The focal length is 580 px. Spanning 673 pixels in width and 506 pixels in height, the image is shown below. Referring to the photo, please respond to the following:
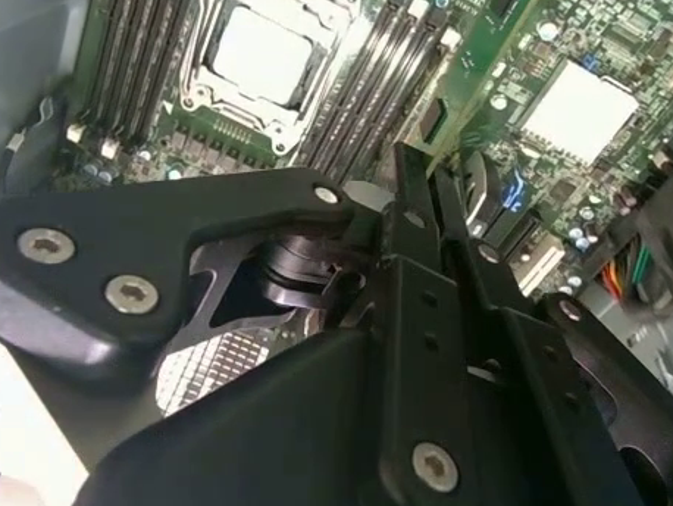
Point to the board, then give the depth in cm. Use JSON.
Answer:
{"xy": [576, 106], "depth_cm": 28.4}

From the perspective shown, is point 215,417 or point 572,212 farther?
point 572,212

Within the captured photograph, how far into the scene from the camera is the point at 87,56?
0.317 metres

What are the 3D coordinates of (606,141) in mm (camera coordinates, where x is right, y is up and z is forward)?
(141, 58, 292)

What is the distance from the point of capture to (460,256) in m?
0.130

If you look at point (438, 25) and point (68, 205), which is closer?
point (68, 205)

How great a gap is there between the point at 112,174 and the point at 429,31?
20.8cm

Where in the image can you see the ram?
(495, 40)

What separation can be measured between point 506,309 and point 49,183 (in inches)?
13.33

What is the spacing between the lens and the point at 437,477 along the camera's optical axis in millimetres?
65

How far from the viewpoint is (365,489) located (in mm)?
66

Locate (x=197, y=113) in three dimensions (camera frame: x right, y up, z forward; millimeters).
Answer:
(-78, 78, 328)

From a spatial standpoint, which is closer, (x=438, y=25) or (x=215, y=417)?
(x=215, y=417)

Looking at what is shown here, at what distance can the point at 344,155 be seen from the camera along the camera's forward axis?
330 millimetres

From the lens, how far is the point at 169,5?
293mm

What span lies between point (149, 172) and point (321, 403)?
12.20 inches

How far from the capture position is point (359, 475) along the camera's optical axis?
0.068 metres

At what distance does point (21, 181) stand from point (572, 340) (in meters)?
0.313

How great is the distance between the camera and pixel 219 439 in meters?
0.066
